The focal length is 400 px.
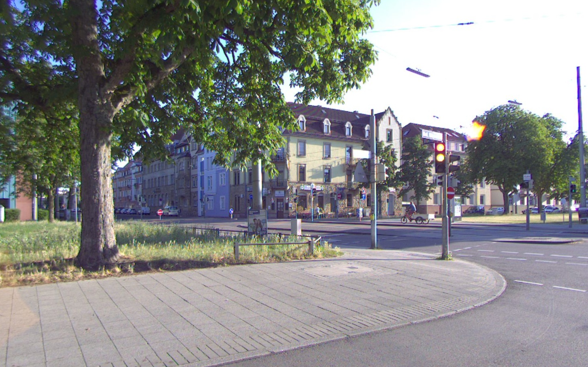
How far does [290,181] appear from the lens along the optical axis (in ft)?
184

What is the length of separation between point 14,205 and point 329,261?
36.7 metres

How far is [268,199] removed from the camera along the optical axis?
5615 cm

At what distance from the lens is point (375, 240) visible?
16672 millimetres

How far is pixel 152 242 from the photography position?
12.0m

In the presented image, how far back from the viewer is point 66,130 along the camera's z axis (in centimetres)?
1205

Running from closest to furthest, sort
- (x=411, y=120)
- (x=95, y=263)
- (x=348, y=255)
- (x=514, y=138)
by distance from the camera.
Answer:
(x=95, y=263), (x=348, y=255), (x=514, y=138), (x=411, y=120)

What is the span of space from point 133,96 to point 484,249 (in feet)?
37.8

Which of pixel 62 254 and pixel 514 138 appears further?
pixel 514 138

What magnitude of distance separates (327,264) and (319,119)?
52.8 metres

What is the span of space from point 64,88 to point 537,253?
13.0 m

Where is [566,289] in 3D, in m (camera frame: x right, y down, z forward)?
(4.67, 1.76, 6.97)

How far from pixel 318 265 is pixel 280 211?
156 ft

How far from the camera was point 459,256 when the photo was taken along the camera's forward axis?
11400 mm

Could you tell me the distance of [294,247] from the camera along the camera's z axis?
991cm

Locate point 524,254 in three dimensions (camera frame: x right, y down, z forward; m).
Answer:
(6.60, 1.97, 11.64)

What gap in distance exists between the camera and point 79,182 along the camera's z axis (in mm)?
7474

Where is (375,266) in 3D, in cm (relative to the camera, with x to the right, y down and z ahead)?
(171, 169, 842)

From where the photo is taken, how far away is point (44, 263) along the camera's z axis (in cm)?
707

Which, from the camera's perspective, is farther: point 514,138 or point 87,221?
point 514,138

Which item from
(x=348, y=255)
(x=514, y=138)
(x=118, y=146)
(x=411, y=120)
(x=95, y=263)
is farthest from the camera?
(x=411, y=120)

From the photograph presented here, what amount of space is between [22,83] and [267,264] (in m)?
7.79
